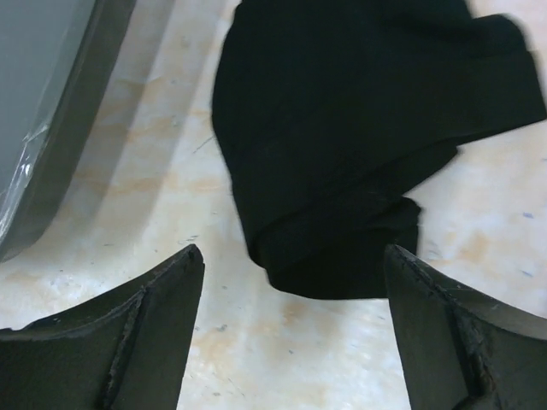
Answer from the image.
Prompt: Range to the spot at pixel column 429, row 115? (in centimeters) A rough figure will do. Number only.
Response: 17

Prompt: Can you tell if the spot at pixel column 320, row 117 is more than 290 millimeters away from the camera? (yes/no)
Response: No

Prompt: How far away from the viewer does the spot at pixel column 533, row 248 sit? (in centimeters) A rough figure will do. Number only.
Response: 21

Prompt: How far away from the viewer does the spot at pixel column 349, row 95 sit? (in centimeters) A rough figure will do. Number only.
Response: 17

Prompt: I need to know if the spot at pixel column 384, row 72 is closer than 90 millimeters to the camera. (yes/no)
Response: No

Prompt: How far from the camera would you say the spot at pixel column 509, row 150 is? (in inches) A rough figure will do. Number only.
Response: 8

